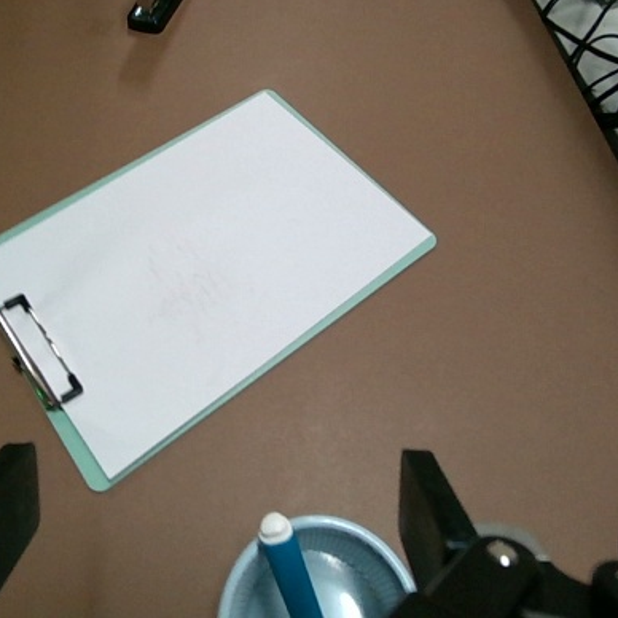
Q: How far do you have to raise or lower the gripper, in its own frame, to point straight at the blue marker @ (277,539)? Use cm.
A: Go 8.2cm down.
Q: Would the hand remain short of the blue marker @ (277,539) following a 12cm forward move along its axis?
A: No
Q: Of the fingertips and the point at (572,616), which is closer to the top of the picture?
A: The fingertips are closer to the top edge than the point at (572,616).
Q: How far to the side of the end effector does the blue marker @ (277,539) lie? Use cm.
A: Close to 1.7cm to the right.
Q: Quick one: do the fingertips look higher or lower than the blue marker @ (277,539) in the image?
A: In the image, the fingertips appear higher than the blue marker @ (277,539).
